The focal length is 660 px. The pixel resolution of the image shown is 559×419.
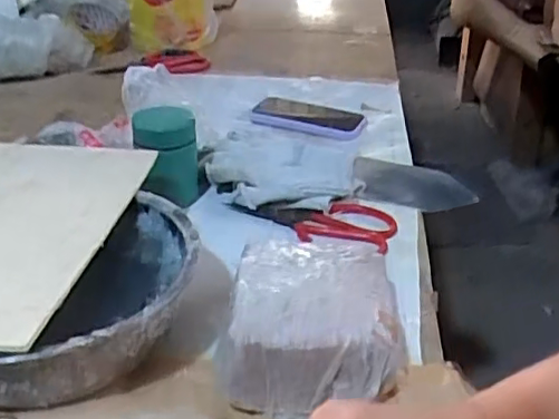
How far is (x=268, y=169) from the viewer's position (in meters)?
0.721

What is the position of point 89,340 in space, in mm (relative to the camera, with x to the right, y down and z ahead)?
(-113, 79, 405)

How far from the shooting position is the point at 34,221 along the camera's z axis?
1.746ft

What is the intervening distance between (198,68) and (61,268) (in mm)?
736

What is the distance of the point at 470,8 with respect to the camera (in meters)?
2.566

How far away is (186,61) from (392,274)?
2.279 ft

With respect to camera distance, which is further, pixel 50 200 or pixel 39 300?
pixel 50 200

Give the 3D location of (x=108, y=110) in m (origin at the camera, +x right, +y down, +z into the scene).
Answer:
(-0.244, -0.142, 0.972)

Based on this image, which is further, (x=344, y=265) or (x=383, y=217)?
(x=383, y=217)

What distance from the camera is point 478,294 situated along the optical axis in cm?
168.8

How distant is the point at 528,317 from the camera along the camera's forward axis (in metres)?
1.682

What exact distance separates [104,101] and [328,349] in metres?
0.693

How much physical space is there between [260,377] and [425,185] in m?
0.408

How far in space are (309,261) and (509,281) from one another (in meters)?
1.353

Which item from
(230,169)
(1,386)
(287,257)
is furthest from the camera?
(230,169)

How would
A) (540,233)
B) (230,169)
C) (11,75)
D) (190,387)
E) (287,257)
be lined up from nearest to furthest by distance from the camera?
1. (190,387)
2. (287,257)
3. (230,169)
4. (11,75)
5. (540,233)

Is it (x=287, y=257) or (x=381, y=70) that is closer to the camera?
(x=287, y=257)

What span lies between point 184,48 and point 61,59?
0.696 ft

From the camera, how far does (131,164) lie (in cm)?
61.6

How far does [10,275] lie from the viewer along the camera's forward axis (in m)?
0.452

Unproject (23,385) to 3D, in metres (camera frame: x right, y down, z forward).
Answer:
(-0.157, 0.109, 0.419)

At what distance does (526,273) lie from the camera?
5.732ft

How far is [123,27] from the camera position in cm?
127.2
